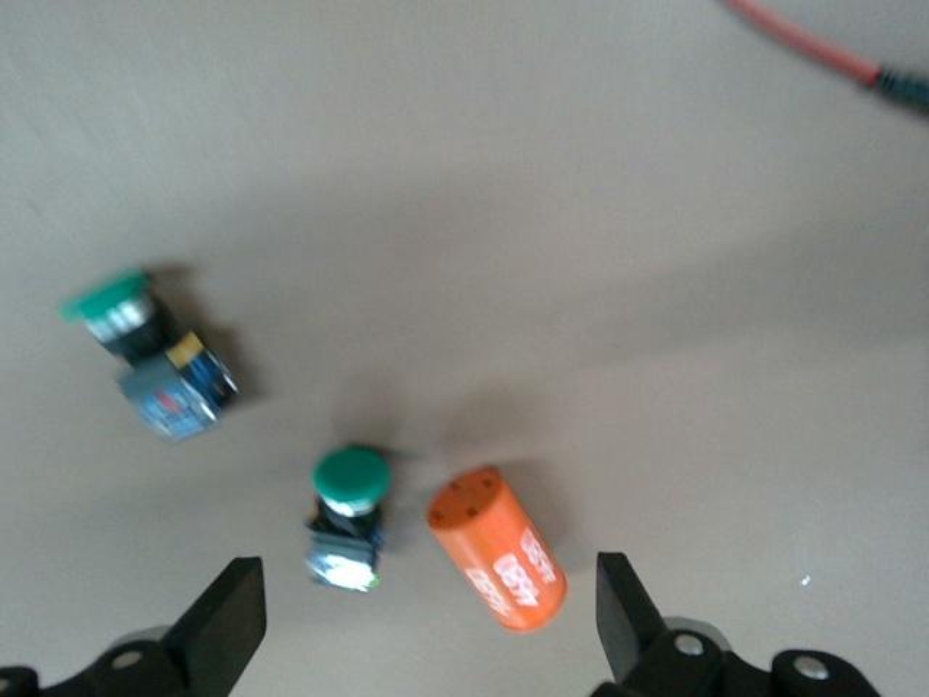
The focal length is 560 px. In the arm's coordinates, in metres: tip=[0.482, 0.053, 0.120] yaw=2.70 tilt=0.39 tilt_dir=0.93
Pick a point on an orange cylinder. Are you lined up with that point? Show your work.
Orange cylinder: at (475, 516)
Where the gripper would land: (467, 361)
Gap right in the picture ≈ 0.005 m
Gap up in the picture ≈ -0.069 m
Picture right, in the arm's axes = (cos(yaw), sin(yaw)) = (cos(2.70), sin(2.70)) = (-0.904, 0.427)
Picture up, in the arm's axes = (-sin(yaw), cos(yaw)) = (-0.427, -0.904)
Move = gap right × picture right + gap up × picture up = 0.005 × (-0.904, 0.427) + (-0.069) × (-0.427, -0.904) = (0.025, 0.065) m
Target = tip + move = (0.482, 0.053) + (0.025, 0.065) = (0.507, 0.118) m
Distance to move = √(0.025² + 0.065²) = 0.070 m
Lined up (within 0.02 m)? 0.070 ≥ 0.02, so no
